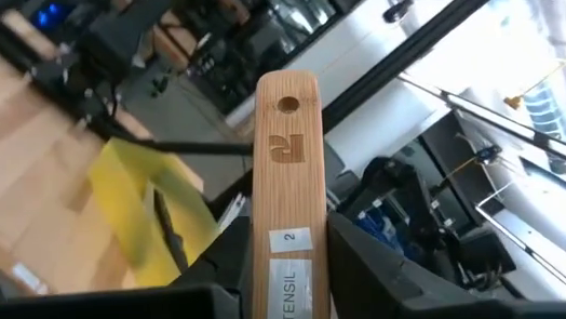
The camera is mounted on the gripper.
<question>Of the point at 166,161 and the wooden utensil at 288,200, is the latter farther from the camera?
[1] No
[2] Yes</question>
<answer>1</answer>
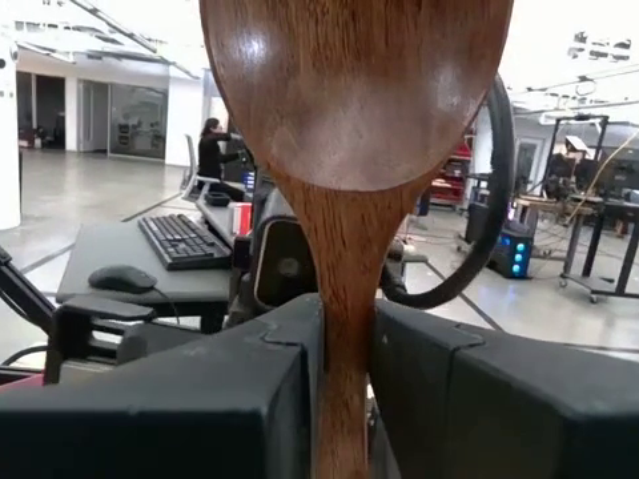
<question>Of the dark wooden spoon at 350,120 and the keyboard at 187,240, is the latter farther from the camera?
[1] Yes
[2] No</question>
<answer>1</answer>
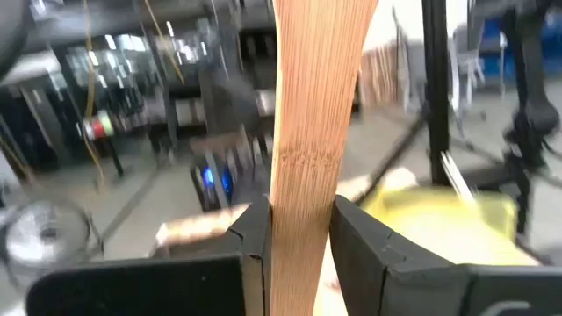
<question>Of the point at 284,125 and the point at 103,31, is the latter farther from the camera?
[1] No
[2] Yes</question>
<answer>2</answer>
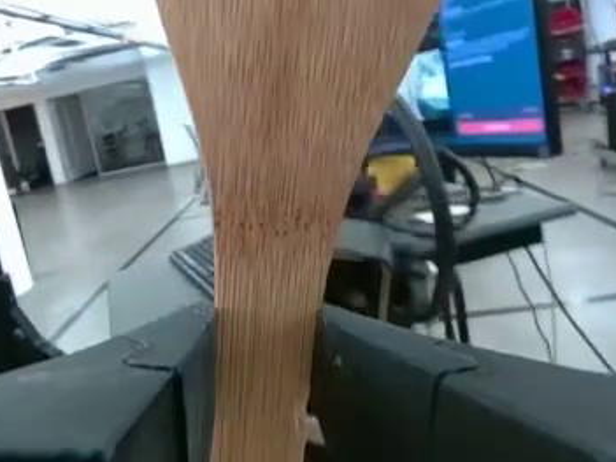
<question>Of the point at 67,18 and the wooden spatula at 293,178, is the latter farther from the camera?
[1] No
[2] Yes</question>
<answer>1</answer>
